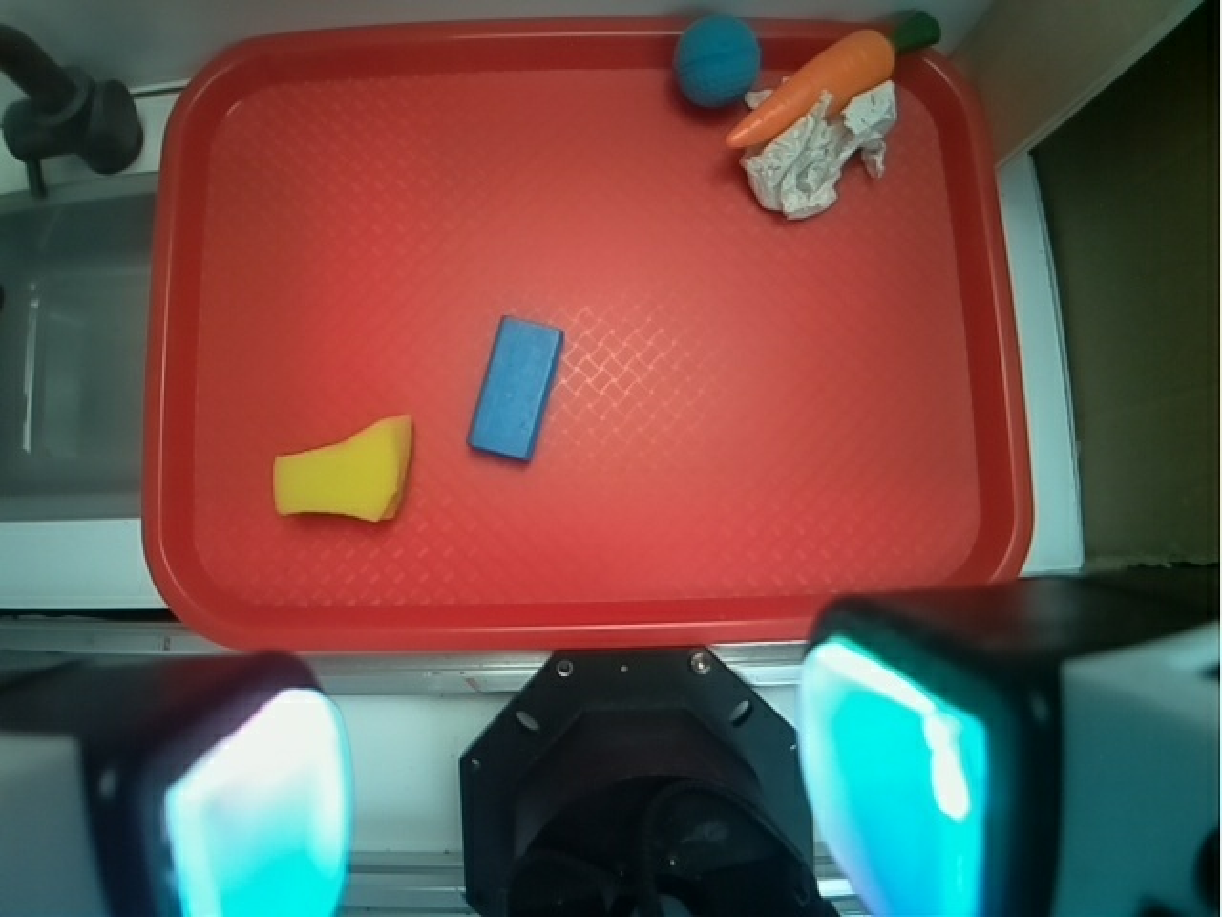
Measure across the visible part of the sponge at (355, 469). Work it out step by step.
Actual size ≈ 5.7 cm
Opposite edges: (273, 469), (407, 469)
Size in the image = 407 - 273 = 134 px
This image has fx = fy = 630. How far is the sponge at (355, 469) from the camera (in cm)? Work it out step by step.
Depth = focal length * actual size / size in the image = 630 * 5.7 / 134 = 26.8 cm
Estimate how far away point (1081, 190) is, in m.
0.28
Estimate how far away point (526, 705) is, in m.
0.26
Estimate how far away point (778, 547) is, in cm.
29.1
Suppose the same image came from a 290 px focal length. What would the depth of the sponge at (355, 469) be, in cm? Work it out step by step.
Depth = focal length * actual size / size in the image = 290 * 5.7 / 134 = 12.3 cm
